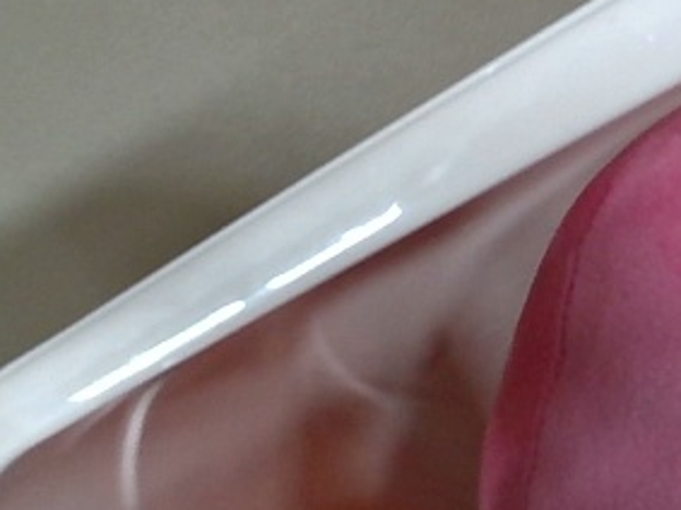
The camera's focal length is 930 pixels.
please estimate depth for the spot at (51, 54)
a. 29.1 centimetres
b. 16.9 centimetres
a
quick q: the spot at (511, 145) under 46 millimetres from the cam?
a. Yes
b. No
b
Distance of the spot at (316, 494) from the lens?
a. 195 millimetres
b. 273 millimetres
b
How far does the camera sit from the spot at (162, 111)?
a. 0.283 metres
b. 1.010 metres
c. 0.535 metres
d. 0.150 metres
a
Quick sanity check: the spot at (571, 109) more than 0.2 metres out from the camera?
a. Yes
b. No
b
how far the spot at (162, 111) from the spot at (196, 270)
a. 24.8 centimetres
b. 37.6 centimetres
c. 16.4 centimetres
c
